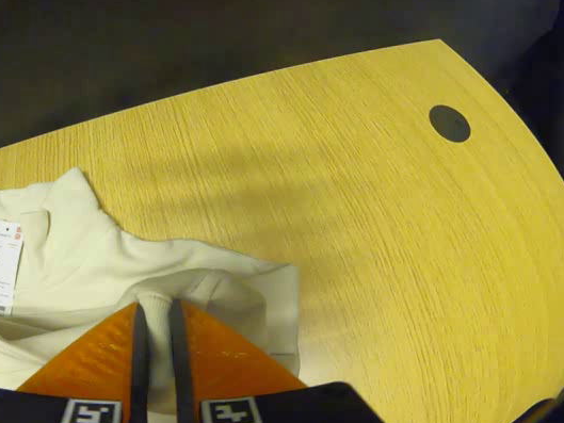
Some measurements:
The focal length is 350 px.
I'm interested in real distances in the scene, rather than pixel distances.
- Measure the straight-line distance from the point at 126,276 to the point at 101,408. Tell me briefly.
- Roughly 19.6 cm in a straight line.
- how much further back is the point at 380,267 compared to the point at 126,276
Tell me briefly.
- Just about 4.2 cm.
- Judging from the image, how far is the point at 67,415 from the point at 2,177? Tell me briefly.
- Somewhere around 33.7 cm.
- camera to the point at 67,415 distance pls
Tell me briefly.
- Depth: 5.7 cm.
